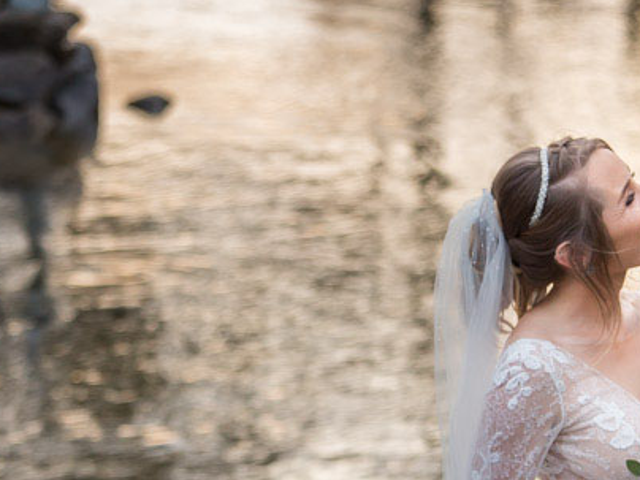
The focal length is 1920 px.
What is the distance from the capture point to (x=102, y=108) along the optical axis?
18402 millimetres

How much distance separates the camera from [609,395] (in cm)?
357

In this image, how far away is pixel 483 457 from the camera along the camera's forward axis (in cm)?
353

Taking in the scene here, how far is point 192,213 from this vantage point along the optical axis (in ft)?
45.8

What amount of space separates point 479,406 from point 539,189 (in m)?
0.44

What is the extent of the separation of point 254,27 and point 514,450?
1895 cm

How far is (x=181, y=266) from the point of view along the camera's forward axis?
41.0ft

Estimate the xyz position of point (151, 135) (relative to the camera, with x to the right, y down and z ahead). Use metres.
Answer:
(-1.46, -0.91, 17.05)

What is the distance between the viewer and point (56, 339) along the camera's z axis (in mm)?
11018

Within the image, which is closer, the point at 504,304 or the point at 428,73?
the point at 504,304

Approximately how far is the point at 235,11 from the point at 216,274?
11.6 m

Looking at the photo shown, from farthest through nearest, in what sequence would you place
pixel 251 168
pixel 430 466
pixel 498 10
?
pixel 498 10
pixel 251 168
pixel 430 466

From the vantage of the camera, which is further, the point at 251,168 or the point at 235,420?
the point at 251,168

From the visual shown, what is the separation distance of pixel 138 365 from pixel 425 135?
6351mm

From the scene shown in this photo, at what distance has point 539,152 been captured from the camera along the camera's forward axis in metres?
3.65

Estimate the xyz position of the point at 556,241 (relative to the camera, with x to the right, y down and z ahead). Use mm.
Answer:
(446, 2, 3615)

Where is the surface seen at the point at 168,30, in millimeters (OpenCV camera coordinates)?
(-1687, -2346, 22035)

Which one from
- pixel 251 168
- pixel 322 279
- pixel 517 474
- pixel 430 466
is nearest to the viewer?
pixel 517 474

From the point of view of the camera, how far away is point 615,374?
11.9 ft

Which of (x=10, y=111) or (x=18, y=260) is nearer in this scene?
(x=18, y=260)

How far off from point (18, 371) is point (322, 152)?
5956mm

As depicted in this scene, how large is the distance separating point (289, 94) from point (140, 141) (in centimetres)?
214

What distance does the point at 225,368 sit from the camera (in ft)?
34.2
